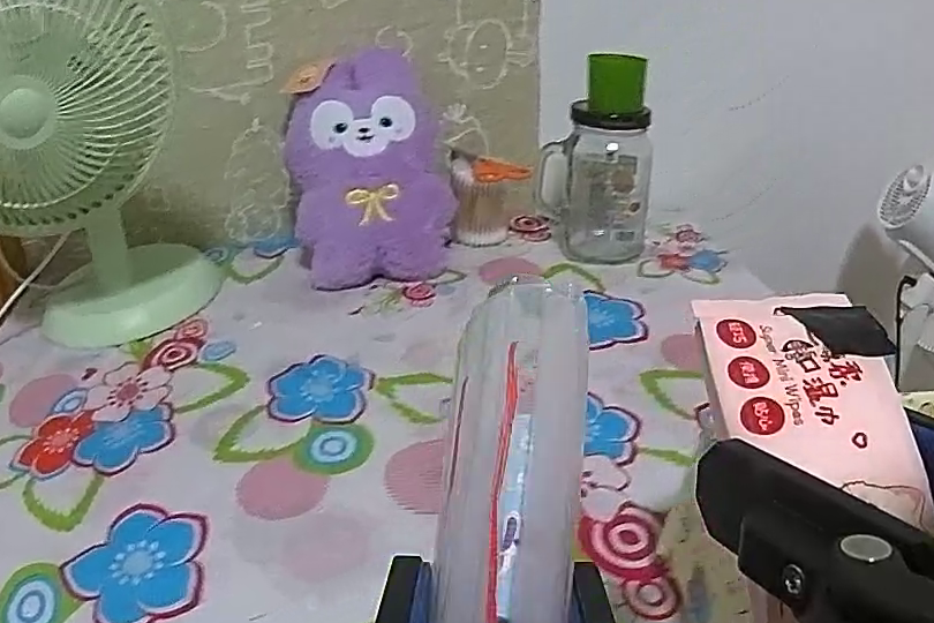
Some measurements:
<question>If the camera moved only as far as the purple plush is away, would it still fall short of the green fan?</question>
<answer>no</answer>
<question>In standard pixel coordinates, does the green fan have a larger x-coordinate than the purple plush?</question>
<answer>no</answer>
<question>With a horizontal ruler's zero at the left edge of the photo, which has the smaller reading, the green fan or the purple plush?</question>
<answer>the green fan</answer>
